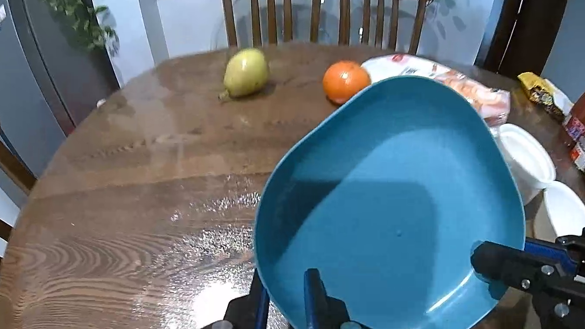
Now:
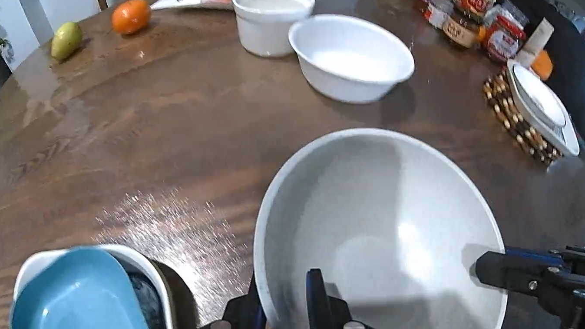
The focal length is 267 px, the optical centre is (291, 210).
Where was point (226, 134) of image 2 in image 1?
hidden
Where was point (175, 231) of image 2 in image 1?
out of view
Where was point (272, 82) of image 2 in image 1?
hidden
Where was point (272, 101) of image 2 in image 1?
hidden
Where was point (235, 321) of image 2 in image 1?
on the gripper
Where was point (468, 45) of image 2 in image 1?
out of view
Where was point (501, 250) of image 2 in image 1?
moved
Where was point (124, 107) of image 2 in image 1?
hidden
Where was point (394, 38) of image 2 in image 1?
out of view
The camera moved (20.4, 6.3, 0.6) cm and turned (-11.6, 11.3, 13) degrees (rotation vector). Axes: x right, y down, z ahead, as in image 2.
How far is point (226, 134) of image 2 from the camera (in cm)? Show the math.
Same point in image 1: hidden, so can't triangulate
Depth by eye ≈ 21.0 cm
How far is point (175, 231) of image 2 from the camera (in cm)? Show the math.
Same point in image 1: out of view, so can't triangulate
Depth by eye ≈ 17.5 cm
